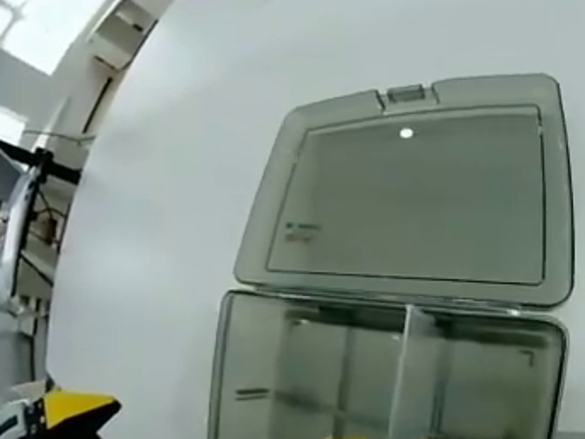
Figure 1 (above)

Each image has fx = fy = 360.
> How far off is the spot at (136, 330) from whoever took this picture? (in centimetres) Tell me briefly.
33.3cm from the camera.
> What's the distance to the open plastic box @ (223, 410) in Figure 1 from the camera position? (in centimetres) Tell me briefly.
Close to 17.4cm.
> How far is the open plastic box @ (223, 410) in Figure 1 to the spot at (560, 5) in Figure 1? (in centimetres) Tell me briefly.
Around 34.4cm, point to point.
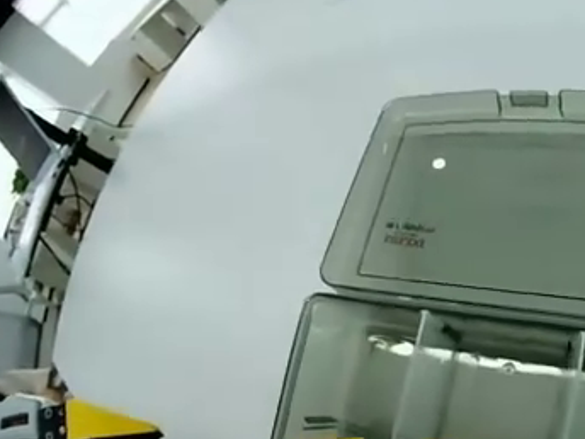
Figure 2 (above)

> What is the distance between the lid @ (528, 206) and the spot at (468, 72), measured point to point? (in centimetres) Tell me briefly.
Approximately 13.4cm.
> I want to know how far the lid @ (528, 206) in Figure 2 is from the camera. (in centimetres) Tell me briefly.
I'd estimate 12.7cm.
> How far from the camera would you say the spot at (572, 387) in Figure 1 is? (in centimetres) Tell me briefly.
Somewhere near 10.7cm.
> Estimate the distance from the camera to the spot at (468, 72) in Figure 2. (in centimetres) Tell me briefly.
21.5cm, roughly.
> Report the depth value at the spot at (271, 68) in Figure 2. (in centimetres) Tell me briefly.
Somewhere near 39.6cm.
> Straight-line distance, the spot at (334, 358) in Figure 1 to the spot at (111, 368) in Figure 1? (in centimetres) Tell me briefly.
Somewhere around 30.8cm.
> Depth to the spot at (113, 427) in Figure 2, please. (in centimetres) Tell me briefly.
Close to 12.3cm.
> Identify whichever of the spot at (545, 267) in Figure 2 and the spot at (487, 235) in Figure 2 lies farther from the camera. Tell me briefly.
The spot at (487, 235) in Figure 2 is the farther one.
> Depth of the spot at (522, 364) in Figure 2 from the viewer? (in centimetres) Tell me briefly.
Close to 11.8cm.
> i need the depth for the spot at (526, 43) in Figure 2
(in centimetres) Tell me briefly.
Looks like 19.8cm.
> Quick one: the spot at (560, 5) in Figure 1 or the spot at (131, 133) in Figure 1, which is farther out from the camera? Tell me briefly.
The spot at (131, 133) in Figure 1 lies farther out.
